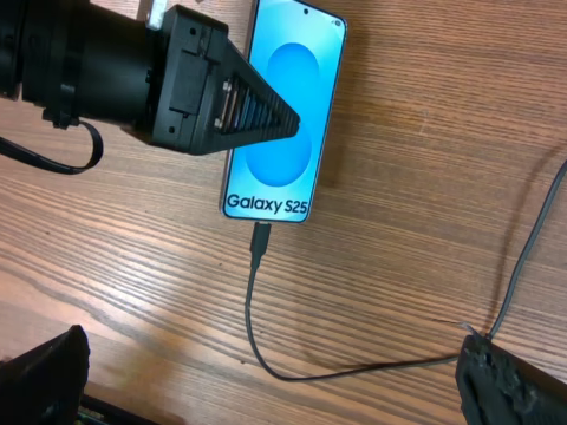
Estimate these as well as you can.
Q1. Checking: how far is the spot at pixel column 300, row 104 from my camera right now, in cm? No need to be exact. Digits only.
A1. 27

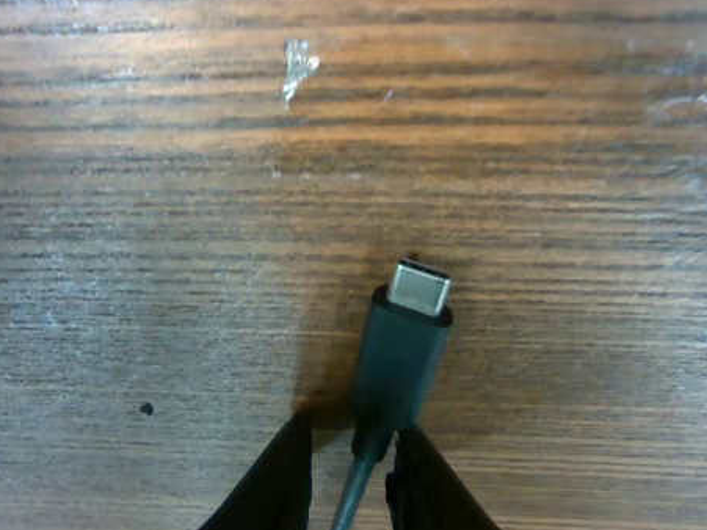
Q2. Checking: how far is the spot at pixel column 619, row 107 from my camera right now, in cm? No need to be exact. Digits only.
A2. 6

